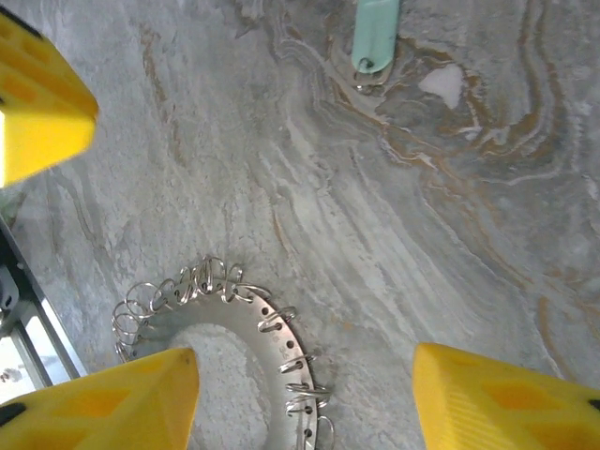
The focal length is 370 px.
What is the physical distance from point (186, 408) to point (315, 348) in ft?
0.368

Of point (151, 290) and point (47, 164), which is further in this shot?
point (151, 290)

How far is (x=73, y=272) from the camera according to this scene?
28.3 centimetres

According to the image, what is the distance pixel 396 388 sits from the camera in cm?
17.1

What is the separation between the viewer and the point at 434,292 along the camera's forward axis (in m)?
0.168

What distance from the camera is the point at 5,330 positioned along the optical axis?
312 mm

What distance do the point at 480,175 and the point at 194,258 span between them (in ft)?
0.552

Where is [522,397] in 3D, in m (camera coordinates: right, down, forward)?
(0.044, 0.034, 0.071)

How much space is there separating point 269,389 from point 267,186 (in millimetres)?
113

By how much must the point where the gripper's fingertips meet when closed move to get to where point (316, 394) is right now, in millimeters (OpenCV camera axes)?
(7, 51, 94)

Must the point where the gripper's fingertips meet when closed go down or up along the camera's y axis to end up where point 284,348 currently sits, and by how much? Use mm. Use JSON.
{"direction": "down", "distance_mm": 31}

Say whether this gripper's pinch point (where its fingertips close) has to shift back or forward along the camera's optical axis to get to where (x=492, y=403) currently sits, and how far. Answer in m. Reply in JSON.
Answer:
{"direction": "back", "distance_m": 0.030}

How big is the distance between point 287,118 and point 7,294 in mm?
284

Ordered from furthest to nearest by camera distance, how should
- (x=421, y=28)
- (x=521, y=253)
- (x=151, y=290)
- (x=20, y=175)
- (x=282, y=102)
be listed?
(x=151, y=290)
(x=282, y=102)
(x=421, y=28)
(x=521, y=253)
(x=20, y=175)

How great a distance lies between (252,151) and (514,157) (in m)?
0.137

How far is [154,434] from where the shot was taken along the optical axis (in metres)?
0.069

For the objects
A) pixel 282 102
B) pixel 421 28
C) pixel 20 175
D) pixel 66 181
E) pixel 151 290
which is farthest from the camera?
pixel 66 181

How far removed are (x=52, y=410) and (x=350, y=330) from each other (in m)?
0.140

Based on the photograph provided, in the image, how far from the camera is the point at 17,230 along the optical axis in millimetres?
323

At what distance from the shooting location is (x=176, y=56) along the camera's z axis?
25.4 centimetres

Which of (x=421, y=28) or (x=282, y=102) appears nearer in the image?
(x=421, y=28)

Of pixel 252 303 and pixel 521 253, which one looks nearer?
pixel 521 253

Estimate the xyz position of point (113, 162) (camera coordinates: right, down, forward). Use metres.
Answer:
(-0.141, -0.047, 0.273)

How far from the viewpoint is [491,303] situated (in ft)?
0.516

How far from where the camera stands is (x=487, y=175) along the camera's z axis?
162 mm

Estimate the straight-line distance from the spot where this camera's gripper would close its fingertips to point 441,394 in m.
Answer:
0.033

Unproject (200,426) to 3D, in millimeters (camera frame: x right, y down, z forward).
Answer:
(-61, 121, 218)
